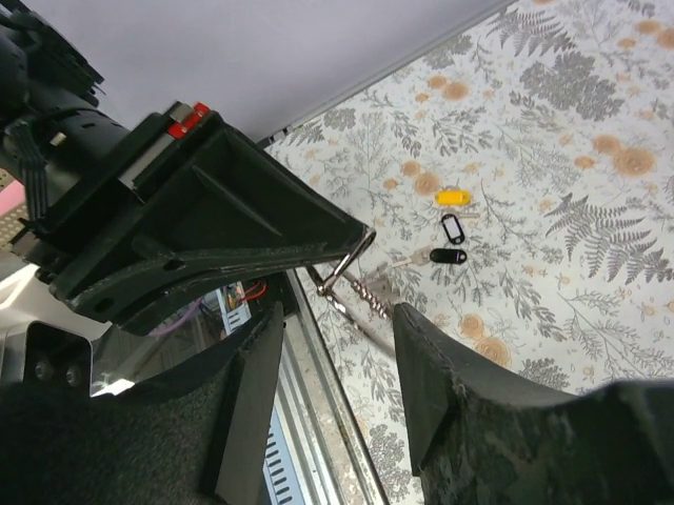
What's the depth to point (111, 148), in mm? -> 185mm.
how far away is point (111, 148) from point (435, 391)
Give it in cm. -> 17.6cm.
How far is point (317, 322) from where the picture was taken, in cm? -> 57.5cm.
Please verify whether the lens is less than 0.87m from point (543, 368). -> Yes.
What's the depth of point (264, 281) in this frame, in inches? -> 24.5in.
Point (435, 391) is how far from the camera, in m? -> 0.085m.
